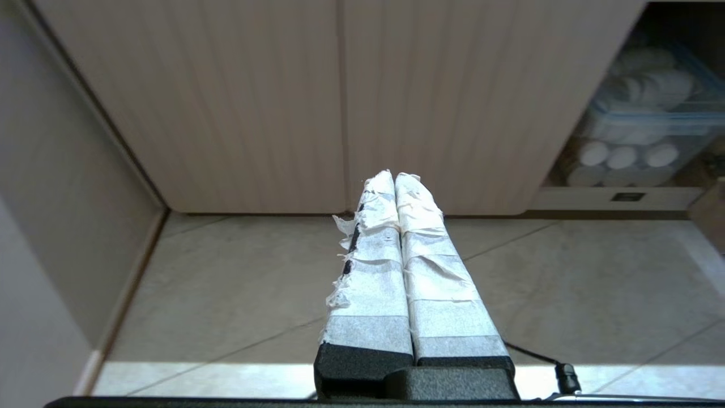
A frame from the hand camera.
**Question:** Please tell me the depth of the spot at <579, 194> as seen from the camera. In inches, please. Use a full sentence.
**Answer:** Along the camera's viewing axis, the spot at <579, 194> is 34.0 in out.

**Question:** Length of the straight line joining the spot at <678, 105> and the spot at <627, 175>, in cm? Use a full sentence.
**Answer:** The Euclidean distance from the spot at <678, 105> to the spot at <627, 175> measures 18.9 cm.

